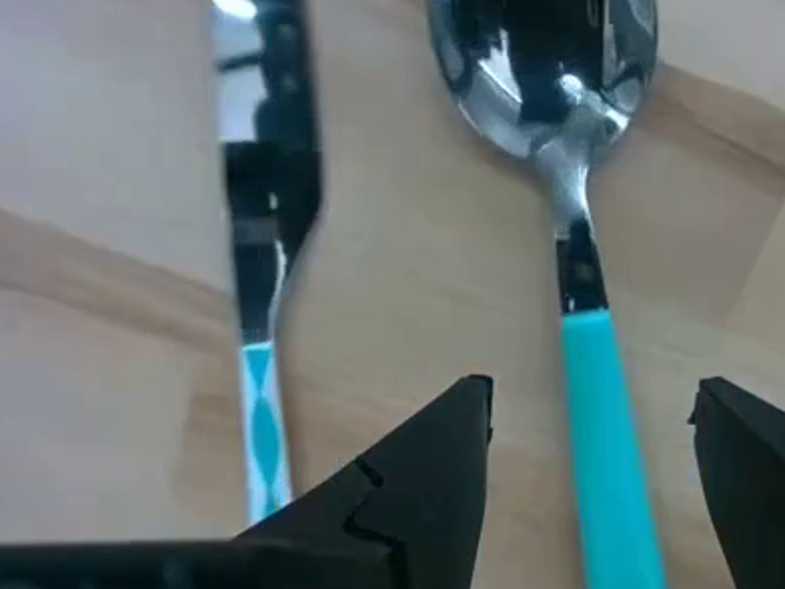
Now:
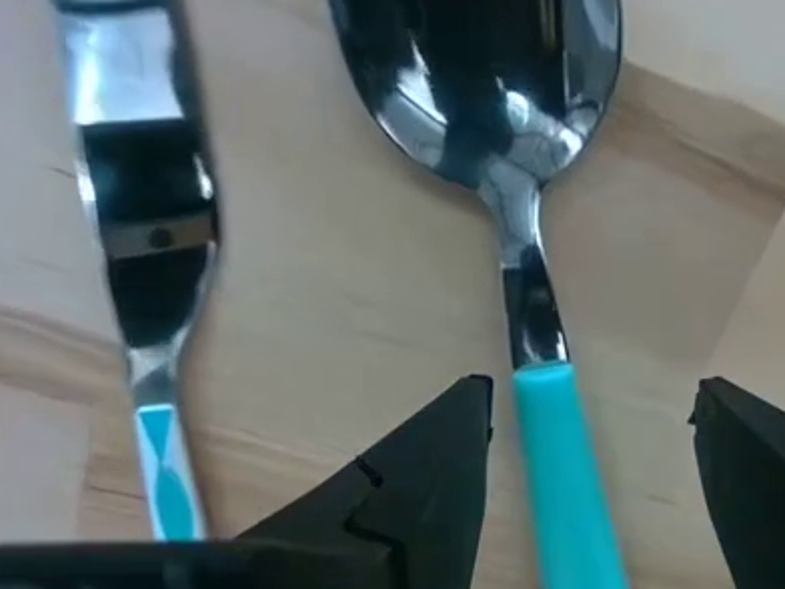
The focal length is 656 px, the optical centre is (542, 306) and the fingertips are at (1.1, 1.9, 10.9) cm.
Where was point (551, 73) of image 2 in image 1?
[595, 56]
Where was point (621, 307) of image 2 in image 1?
[654, 270]
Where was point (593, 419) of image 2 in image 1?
[629, 371]
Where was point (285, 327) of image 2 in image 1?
[369, 282]
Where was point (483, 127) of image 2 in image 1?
[541, 105]
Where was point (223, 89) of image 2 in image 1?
[332, 83]
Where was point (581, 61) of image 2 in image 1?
[624, 36]
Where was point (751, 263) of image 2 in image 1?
[763, 234]
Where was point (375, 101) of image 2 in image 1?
[455, 84]
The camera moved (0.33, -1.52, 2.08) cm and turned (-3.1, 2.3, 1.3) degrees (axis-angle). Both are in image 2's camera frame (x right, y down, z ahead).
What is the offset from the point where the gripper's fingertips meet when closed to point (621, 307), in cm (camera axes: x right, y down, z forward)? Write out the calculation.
Match in image 1: (654, 270)
Lens distortion: small
With the camera's turn undone = (654, 270) rotated by (3.1, -2.3, -1.3) degrees = (626, 232)
Disparity in y = 232 - 307 = -75 px
Pixels from centre = 232 - 306 = -74 px
Depth = (focal length × move down - pixels from centre × move ahead) / disparity = (656 × (-1.52) - (-74) × 2.08) / (-75) = (-997.12 - (-153.92)) / (-75) = -843.2 / (-75) = 11.2 cm
Right of the camera = (x - centre x) × depth / focal length = (621 - 542) × 11.2 / 656 = 1.3 cm
Down from the camera = (y - centre y) × depth / focal length = (307 - 306) × 11.2 / 656 = 0.0 cm
From the fingertips = (right, down, depth) - fingertips = (1.3, 0.0, 11.2) - (1.1, 1.9, 10.9) = (0.2, -1.9, 0.3) cm
Between the fingers? maybe
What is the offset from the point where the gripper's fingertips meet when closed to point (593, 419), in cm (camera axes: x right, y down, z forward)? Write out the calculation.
Match in image 1: (629, 371)
Lens distortion: small
With the camera's turn undone = (629, 371) rotated by (3.1, -2.3, -1.3) degrees = (603, 333)
Disparity in y = 333 - 419 = -86 px
Pixels from centre = 333 - 306 = 27 px
Depth = (focal length × move down - pixels from centre × move ahead) / disparity = (656 × (-1.52) - 27 × 2.08) / (-86) = (-997.12 - 56.16) / (-86) = -1053.28 / (-86) = 12.2 cm
Right of the camera = (x - centre x) × depth / focal length = (593 - 542) × 12.2 / 656 = 0.9 cm
Down from the camera = (y - centre y) × depth / focal length = (419 - 306) × 12.2 / 656 = 2.1 cm
From the fingertips = (right, down, depth) - fingertips = (0.9, 2.1, 12.2) - (1.1, 1.9, 10.9) = (-0.2, 0.2, 1.3) cm
Between the fingers? maybe
